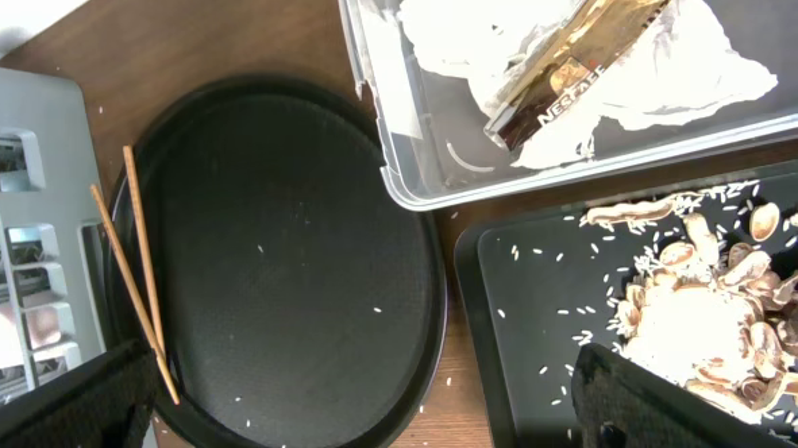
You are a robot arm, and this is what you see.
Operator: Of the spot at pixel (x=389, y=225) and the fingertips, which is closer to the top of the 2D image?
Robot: the spot at pixel (x=389, y=225)
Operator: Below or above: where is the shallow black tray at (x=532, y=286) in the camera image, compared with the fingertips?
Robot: above
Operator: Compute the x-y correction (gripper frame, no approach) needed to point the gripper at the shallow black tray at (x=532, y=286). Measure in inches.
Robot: right by 4.7 inches; down by 4.4 inches
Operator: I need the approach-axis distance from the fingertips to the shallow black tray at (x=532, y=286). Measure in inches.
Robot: 7.4 inches
